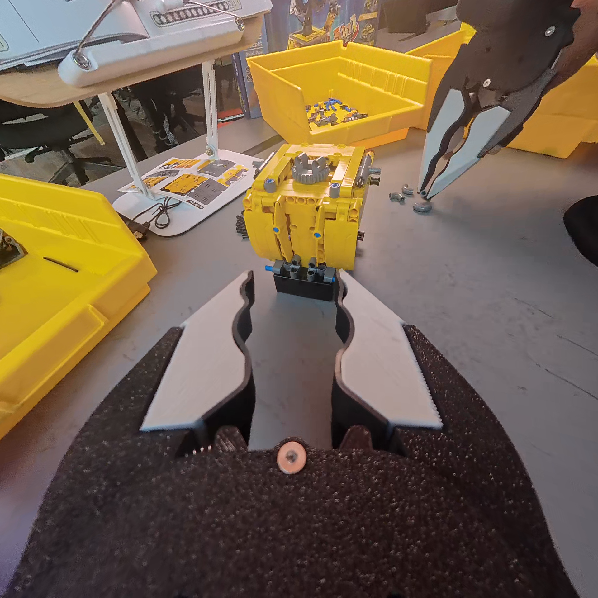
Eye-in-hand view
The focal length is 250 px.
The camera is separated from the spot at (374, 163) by 40.4cm.
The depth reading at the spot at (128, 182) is 43.1cm.
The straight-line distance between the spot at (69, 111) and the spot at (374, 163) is 213.5cm.
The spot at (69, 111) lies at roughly 154.8cm from the camera.
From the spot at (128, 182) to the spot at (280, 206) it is 39.5cm.
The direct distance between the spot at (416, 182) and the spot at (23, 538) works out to 50.2cm.
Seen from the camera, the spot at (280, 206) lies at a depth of 18.5cm.
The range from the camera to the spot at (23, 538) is 15.1cm.
